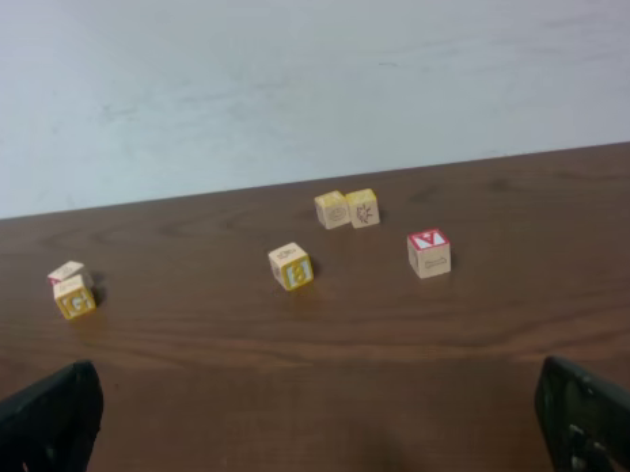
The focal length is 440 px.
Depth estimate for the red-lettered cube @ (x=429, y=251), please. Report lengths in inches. 14.8 in
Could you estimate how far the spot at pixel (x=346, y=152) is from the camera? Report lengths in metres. 0.596 m
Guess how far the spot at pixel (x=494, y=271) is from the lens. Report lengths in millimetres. 376 mm
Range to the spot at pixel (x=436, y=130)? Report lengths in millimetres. 563 mm
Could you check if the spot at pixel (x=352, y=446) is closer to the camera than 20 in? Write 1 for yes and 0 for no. 1
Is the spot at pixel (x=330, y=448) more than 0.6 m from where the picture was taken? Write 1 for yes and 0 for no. 0
